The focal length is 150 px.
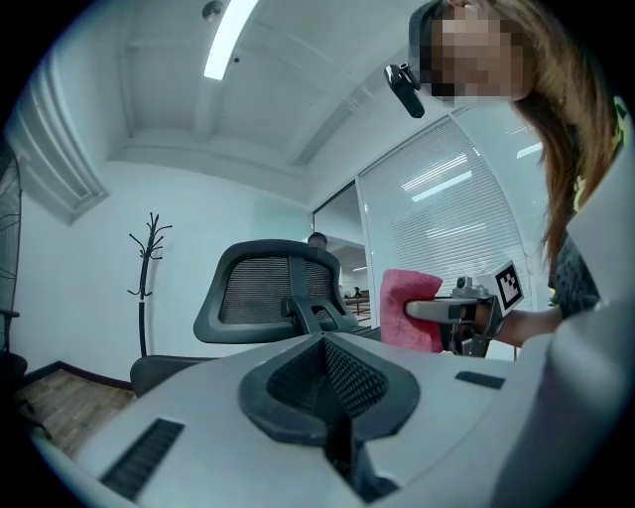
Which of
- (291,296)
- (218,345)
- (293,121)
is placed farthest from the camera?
(293,121)

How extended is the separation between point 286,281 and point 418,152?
59.73 inches

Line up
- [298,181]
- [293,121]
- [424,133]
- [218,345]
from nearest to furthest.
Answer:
[424,133], [218,345], [293,121], [298,181]

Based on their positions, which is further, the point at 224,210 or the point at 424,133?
the point at 224,210

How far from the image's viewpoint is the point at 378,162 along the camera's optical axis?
1.343m

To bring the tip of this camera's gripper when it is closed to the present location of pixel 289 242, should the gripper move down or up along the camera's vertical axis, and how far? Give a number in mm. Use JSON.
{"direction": "up", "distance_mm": 78}

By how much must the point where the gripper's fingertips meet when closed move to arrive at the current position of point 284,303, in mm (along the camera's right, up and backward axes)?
(-66, -29, -134)

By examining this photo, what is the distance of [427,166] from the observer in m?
0.955

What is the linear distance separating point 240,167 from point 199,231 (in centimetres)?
115.8

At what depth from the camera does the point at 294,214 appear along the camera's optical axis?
2.084 metres

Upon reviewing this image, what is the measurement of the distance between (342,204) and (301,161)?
1550 mm

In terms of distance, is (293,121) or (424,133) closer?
(424,133)

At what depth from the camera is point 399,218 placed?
1.145 meters

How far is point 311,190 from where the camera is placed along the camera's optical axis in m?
2.369

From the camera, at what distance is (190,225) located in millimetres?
1316

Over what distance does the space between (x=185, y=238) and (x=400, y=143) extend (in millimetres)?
2360

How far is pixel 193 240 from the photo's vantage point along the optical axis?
4.321 feet

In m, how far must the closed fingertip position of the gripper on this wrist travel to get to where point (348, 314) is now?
0.275

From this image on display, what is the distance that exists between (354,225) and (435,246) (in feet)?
2.824

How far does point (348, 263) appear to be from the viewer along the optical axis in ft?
5.792

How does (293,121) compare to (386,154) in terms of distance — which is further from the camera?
(293,121)

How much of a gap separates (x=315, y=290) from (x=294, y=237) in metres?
1.714

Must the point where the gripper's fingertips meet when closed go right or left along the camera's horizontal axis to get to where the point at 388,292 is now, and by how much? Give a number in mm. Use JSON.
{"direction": "right", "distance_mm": 95}

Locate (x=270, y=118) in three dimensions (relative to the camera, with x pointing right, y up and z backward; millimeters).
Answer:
(-718, 2037, -1710)

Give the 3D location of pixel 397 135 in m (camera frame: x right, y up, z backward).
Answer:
(0.791, 1.204, -1.162)

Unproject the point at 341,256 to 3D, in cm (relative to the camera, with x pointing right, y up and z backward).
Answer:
(28.9, -2.0, -184.7)

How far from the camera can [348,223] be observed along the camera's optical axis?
1680 millimetres
